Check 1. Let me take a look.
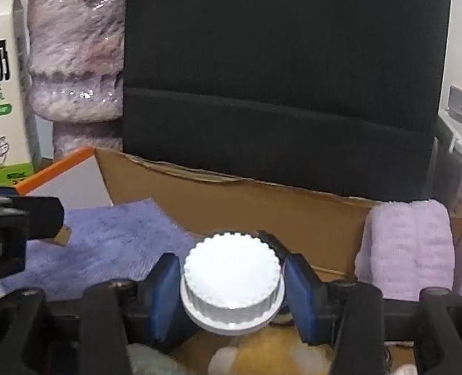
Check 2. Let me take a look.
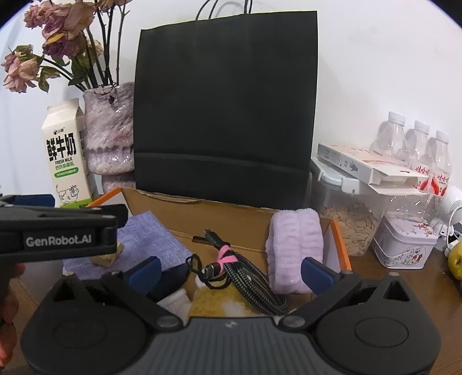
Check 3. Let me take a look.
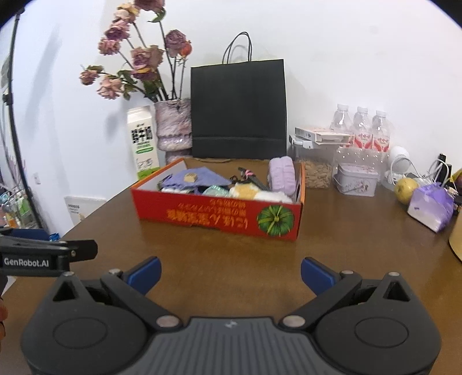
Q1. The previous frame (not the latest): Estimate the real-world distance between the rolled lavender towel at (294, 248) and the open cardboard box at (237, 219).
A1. Roughly 3.8 inches in a straight line.

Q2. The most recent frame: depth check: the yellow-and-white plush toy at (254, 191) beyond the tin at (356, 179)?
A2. No

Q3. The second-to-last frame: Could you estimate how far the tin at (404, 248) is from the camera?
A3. Close to 9.2 inches.

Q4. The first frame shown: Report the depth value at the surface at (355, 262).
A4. The depth is 11.3 inches.

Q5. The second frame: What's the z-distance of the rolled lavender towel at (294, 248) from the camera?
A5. It's about 8.3 inches away.

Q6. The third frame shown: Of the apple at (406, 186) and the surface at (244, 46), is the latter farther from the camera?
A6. Yes

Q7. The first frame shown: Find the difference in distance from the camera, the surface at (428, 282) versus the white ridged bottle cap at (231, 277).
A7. Roughly 3.6 inches farther from the camera.

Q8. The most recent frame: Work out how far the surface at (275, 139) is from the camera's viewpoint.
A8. Estimated at 19.4 inches.

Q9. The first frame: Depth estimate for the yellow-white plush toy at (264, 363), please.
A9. That's 7.0 inches.

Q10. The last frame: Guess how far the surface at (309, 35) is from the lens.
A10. Looks like 16.8 inches.

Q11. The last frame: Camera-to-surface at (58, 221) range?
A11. 45.6 inches or so.

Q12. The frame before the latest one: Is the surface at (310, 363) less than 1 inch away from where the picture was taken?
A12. No

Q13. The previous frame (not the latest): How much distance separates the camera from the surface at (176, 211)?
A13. Close to 12.0 inches.

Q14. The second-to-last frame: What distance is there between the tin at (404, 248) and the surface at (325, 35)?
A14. They're about 14.1 inches apart.

